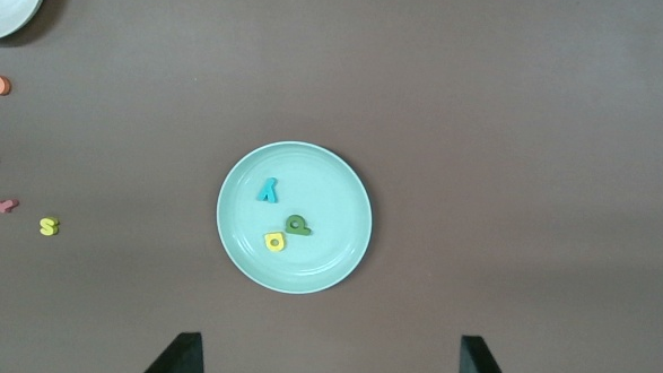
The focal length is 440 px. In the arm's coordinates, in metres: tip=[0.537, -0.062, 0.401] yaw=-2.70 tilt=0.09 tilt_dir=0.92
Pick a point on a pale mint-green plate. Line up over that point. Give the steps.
Pale mint-green plate: at (317, 189)
Going straight down, the gripper lands at: (377, 182)
Error right in the image ≈ -0.077 m
Error up in the image ≈ -0.008 m
Image right, in the arm's axes = (cos(yaw), sin(yaw)) = (cos(-2.70), sin(-2.70)) = (-0.904, -0.427)
Image up, in the arm's axes = (-sin(yaw), cos(yaw)) = (0.427, -0.904)
Move = error right · image right + error up · image up = -0.077 · (-0.904, -0.427) + (-0.008) · (0.427, -0.904) = (0.066, 0.040) m
Goal = tip + move = (0.537, -0.062) + (0.066, 0.040) = (0.603, -0.022) m
Length of the move = √(0.066² + 0.040²) = 0.077 m
Lined up before the move (within 0.02 m)? 0.077 ≥ 0.02, so no
